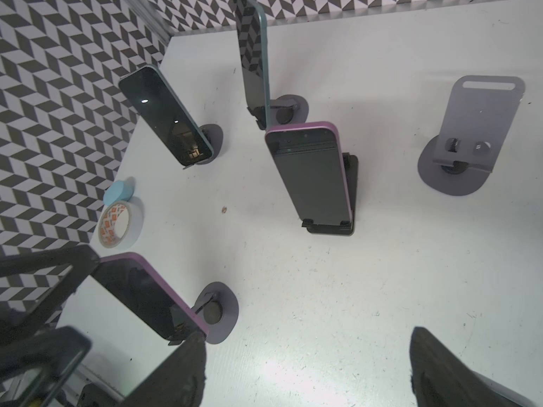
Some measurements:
Query: Give the depth of point (471, 92) relative to the camera. Measure in inches. Answer in a sentence.
Result: In camera coordinates, point (471, 92) has a depth of 8.4 inches.
Query: Measure the straight-line distance from point (529, 275) to point (144, 178). Measure in inches. Answer in a sentence.
Result: From point (529, 275) to point (144, 178) it is 25.5 inches.
Query: Please verify whether the lens is less than 4 inches from point (529, 275).
Result: Nope
Query: For this image, determine the depth of point (144, 178). Measure in inches. Answer in a sentence.
Result: Seen from the camera, point (144, 178) lies at a depth of 21.4 inches.
Query: How far does the camera sit from point (280, 130), in inches? Answer in a sentence.
Result: From the lens, point (280, 130) is about 8.3 inches away.
Query: please estimate depth for point (126, 45)
Measure in inches. Answer in a sentence.
Result: The distance between the lens and point (126, 45) is 25.3 inches.
Query: Identify the one closer to the camera: point (473, 85) or point (155, 12). Answer in a sentence.
Result: Point (473, 85) and point (155, 12) differ in depth, and the closer of them is point (473, 85).
